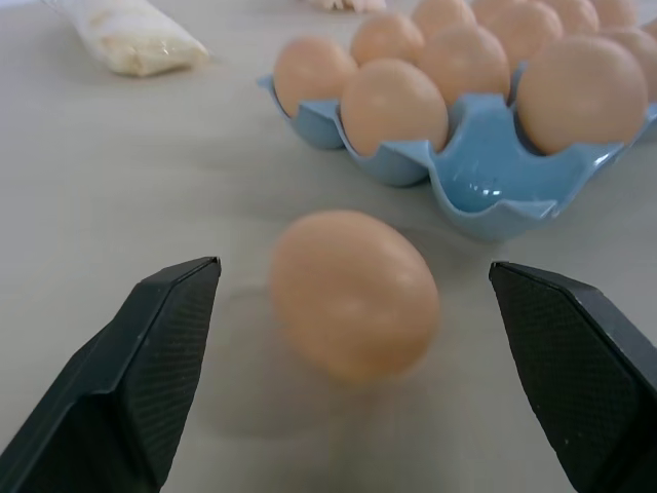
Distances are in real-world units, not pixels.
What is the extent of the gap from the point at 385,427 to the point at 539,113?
0.13m

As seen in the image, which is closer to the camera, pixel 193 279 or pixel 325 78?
pixel 193 279

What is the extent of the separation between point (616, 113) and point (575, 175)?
29 mm

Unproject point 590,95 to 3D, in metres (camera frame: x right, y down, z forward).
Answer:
(0.095, -0.055, 0.143)

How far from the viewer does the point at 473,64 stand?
0.17 m

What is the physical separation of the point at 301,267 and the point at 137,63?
24.7 cm

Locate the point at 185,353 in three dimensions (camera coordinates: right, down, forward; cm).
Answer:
(-2.7, 2.0, 7.6)

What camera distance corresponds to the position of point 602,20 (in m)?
0.24

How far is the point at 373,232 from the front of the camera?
10.6 cm

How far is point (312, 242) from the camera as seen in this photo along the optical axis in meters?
0.11

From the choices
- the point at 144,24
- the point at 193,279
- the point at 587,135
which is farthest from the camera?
the point at 144,24

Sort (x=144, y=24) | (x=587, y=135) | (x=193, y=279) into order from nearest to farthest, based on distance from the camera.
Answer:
1. (x=193, y=279)
2. (x=587, y=135)
3. (x=144, y=24)

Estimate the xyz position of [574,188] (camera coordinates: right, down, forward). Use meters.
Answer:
(0.084, -0.020, 0.136)

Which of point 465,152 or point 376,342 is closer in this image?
point 376,342

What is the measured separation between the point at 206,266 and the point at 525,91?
0.465 ft

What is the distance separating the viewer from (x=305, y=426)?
0.10 m

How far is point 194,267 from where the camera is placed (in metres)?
0.09

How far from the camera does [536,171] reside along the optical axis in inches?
5.96

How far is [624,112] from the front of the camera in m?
0.14

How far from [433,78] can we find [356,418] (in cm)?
14.3

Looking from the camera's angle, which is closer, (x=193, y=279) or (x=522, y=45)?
(x=193, y=279)

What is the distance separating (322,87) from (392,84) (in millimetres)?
36

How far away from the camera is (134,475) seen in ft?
0.21
